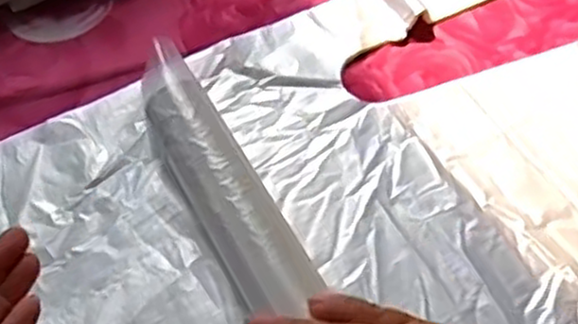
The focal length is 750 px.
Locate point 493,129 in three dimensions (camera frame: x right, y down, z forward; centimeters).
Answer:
(12.4, -2.0, 45.7)

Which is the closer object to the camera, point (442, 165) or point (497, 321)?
point (497, 321)

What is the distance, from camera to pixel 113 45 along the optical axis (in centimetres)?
49.7

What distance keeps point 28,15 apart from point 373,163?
26.3 centimetres

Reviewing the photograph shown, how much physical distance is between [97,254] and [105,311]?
1.34 inches

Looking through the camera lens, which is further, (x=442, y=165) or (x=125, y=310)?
(x=442, y=165)

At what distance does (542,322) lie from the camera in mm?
397

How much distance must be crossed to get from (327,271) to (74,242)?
14.4cm

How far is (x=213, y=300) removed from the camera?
0.401 m

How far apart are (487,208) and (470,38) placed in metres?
0.128

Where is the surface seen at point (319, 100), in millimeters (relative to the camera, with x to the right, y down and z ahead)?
(19, -39, 470)

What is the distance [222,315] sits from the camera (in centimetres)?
39.7

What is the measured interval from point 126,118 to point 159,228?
8.0 cm

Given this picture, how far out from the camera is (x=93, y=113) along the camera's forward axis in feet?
1.532

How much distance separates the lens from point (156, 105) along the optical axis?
0.431 m

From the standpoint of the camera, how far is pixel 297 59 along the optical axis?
48.2 centimetres

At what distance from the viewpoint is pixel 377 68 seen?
1.588 ft

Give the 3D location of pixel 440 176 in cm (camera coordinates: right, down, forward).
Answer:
(8.8, 0.8, 44.2)

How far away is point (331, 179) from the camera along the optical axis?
1.452ft

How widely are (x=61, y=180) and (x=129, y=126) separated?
0.171 feet
